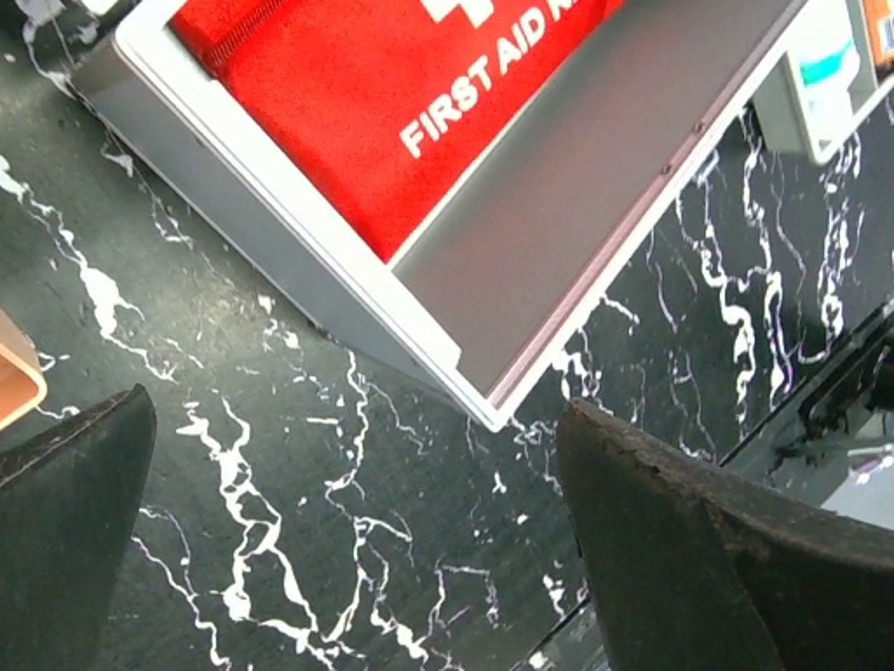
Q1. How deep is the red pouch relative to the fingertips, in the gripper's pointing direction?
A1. 17.4 cm

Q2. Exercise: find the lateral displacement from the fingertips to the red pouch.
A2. Right 0.9 cm

